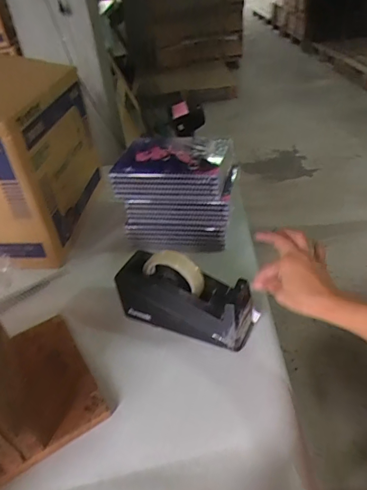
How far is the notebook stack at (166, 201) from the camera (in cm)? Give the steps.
Edge pixels: (109, 174), (238, 174)
Physical size ≈ 25.0 cm
Apparent size = 238 − 109 = 129 px
Focal length ≈ 390 px
Depth = focal length × physical size / apparent size = 390 × 25.0 / 129 = 75.6 cm
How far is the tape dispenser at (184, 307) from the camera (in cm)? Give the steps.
Edge pixels: (117, 273), (258, 320)
Physical size ≈ 22.3 cm
Apparent size = √((258 − 117)² + (320 − 273)²) = 149 px
Depth = focal length × physical size / apparent size = 390 × 22.3 / 149 = 58.4 cm
